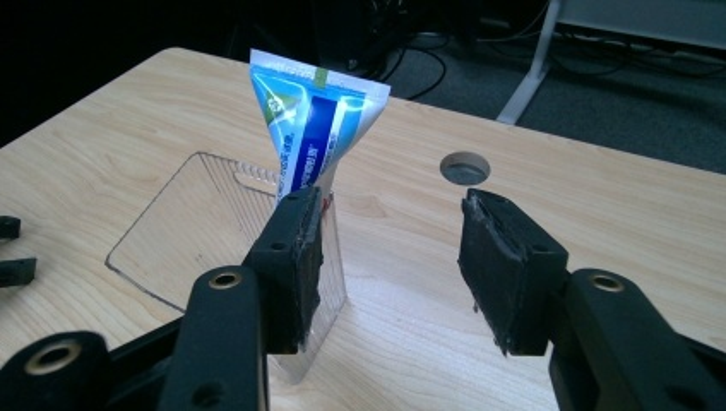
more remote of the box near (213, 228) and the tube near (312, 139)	box
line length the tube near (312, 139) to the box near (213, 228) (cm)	15.8
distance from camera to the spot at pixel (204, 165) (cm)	25.2
